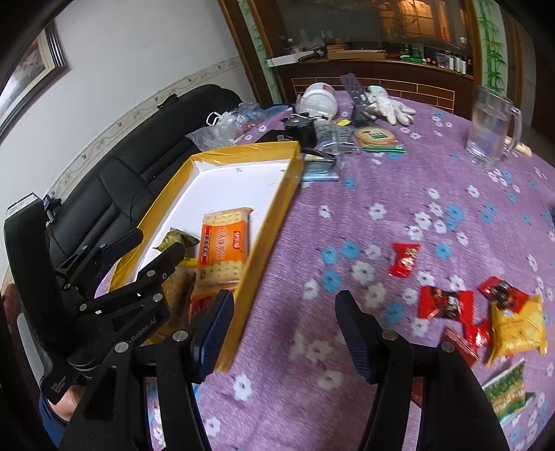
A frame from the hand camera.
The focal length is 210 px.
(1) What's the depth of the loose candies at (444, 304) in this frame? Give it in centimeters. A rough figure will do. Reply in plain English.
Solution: Seen from the camera, the loose candies at (444, 304) lies at a depth of 15 cm.
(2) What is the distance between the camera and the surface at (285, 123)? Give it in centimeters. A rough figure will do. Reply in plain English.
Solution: In camera coordinates, the surface at (285, 123) has a depth of 36 cm.
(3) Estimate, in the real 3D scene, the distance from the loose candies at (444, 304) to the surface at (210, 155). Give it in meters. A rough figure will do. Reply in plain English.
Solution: The estimated distance from the surface at (210, 155) to the loose candies at (444, 304) is 0.43 m.
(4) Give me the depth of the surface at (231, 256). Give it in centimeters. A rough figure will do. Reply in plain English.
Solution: The distance between the lens and the surface at (231, 256) is 23 cm.
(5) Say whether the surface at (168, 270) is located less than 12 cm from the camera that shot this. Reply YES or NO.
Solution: NO.
